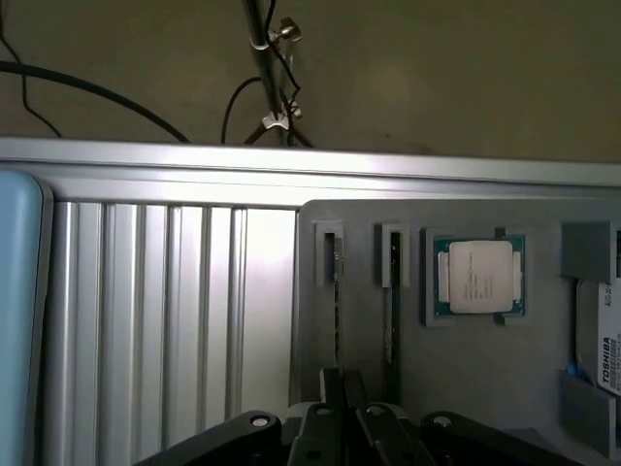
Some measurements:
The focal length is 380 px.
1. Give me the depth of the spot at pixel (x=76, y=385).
Estimated at 22.9 centimeters.
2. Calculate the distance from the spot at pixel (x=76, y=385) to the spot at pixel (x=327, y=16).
Close to 115.2 centimeters.
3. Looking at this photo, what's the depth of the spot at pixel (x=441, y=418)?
Roughly 10.2 centimeters from the viewpoint.
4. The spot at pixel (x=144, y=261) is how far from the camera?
It's about 23.3 centimeters away.
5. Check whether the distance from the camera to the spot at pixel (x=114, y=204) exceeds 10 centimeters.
Yes
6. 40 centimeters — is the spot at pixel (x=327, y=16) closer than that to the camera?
No
